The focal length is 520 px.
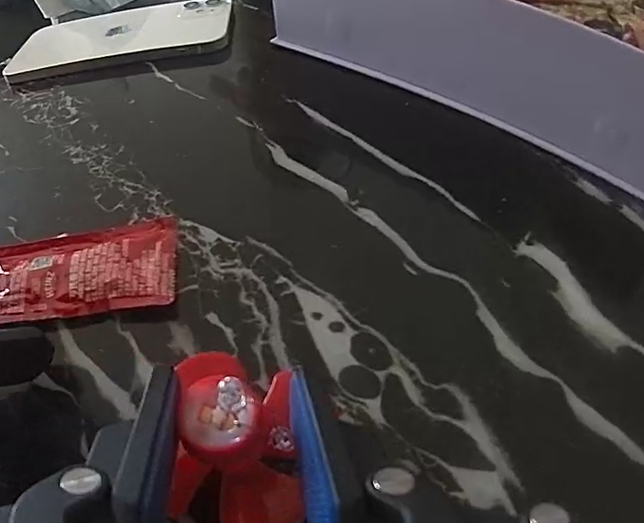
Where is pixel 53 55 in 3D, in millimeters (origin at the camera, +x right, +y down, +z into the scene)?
(-162, -129, 273)

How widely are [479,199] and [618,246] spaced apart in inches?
2.28

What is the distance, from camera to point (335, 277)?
0.17 m

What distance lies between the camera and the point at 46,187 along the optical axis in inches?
8.01

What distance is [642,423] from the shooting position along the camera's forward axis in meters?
0.13

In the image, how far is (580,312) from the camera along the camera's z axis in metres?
0.16

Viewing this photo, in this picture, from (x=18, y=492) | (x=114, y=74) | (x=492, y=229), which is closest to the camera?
(x=18, y=492)

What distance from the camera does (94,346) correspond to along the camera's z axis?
0.15m

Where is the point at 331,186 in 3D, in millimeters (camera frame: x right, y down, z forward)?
(4, -28, 197)

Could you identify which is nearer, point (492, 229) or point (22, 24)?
point (492, 229)

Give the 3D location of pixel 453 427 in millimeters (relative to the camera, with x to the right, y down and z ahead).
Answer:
(37, 45, 135)

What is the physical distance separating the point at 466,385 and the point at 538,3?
16.2cm

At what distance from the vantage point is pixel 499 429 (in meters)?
0.13

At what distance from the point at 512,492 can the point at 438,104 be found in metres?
0.17

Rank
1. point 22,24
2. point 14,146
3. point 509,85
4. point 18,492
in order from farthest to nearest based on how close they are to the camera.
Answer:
point 22,24, point 14,146, point 509,85, point 18,492

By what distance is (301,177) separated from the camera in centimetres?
20.0

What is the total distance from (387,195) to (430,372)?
0.240 feet

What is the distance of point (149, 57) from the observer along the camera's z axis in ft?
0.88

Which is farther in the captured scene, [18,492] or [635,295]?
[635,295]

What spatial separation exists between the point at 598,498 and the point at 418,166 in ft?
0.45

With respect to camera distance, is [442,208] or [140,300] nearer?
[140,300]

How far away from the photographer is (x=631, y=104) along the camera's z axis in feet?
0.55

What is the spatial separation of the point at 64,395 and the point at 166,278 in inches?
1.98
